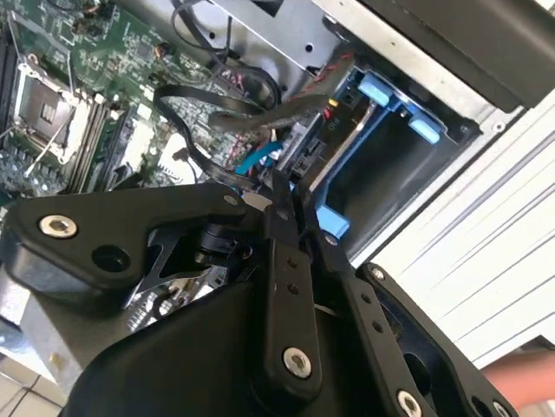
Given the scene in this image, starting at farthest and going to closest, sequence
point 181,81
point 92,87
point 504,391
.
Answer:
point 504,391, point 92,87, point 181,81

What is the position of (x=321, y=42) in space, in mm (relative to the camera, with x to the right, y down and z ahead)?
(29, -104, 217)

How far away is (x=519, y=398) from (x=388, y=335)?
0.62 metres

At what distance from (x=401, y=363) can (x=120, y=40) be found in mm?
361

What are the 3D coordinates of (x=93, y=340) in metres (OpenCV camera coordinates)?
(-0.035, 0.025, 0.065)

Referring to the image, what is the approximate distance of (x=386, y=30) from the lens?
147 mm

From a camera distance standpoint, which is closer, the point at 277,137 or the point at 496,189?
the point at 277,137

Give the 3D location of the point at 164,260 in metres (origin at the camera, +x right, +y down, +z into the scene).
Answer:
(-0.032, 0.015, 0.099)

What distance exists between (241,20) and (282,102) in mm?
107

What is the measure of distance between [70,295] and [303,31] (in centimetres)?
20.6

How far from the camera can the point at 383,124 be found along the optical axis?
12.29 inches

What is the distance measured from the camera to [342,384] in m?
0.07

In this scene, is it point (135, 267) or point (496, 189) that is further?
point (496, 189)

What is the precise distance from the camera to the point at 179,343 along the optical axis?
0.07 metres

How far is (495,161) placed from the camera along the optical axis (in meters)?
0.32

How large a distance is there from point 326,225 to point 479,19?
125 mm

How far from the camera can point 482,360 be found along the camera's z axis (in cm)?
42.2

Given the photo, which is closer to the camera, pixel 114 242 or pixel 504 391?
pixel 114 242

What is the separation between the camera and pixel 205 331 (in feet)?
0.23

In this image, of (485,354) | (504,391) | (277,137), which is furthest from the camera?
(504,391)

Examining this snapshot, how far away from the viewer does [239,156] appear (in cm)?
34.9

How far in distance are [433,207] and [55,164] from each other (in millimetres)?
427

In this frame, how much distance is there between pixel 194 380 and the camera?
6.1cm
